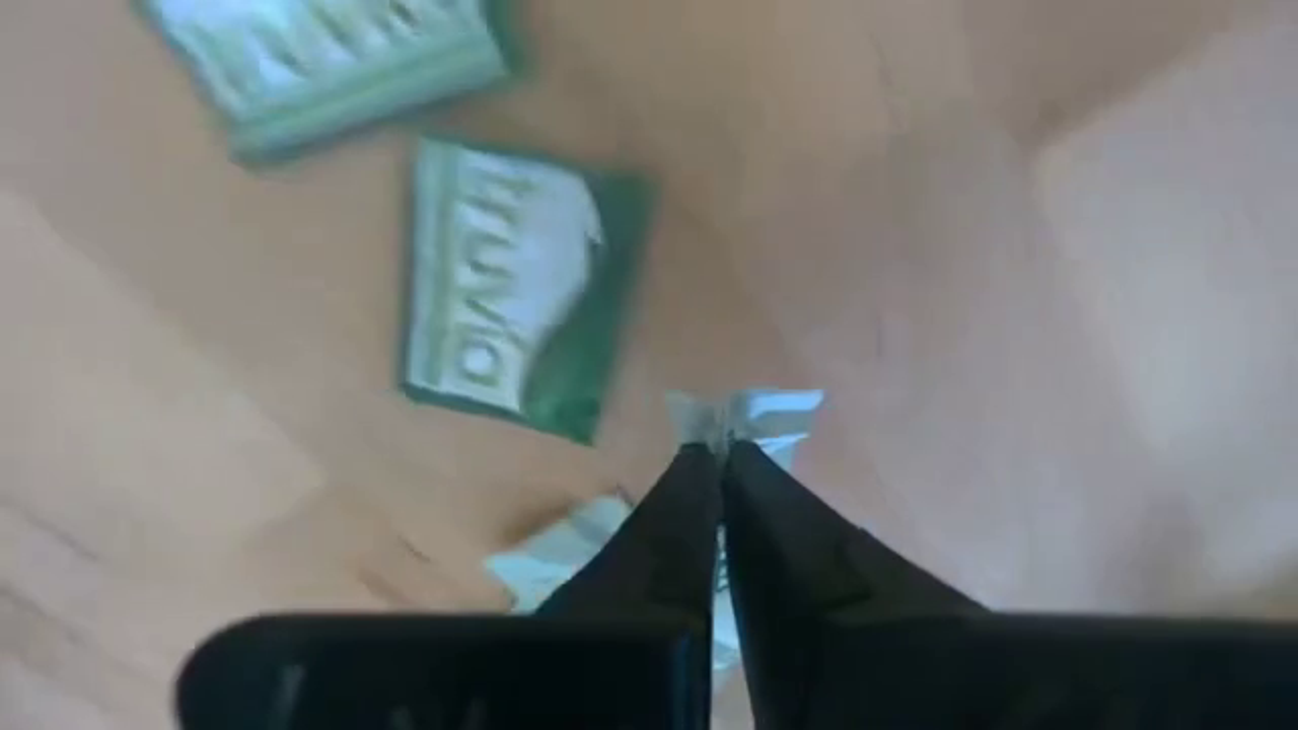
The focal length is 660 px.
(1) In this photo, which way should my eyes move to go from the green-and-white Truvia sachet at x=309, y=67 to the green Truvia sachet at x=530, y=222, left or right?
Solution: Right.
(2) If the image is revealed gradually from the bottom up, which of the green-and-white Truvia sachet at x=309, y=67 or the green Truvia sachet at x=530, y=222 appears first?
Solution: The green Truvia sachet.
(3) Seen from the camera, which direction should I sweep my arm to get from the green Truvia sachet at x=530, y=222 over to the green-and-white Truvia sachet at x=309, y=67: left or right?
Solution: Left.
